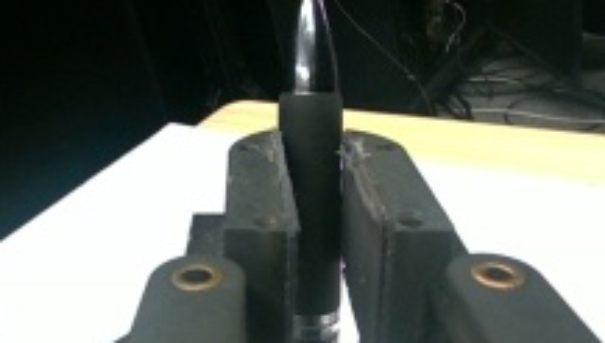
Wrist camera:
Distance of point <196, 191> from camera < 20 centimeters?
No.
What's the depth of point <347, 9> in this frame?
~150.5 centimeters.
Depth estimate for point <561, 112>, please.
~169.1 centimeters.
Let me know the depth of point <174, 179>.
~51.8 centimeters.
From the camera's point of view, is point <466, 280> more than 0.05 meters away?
Yes.
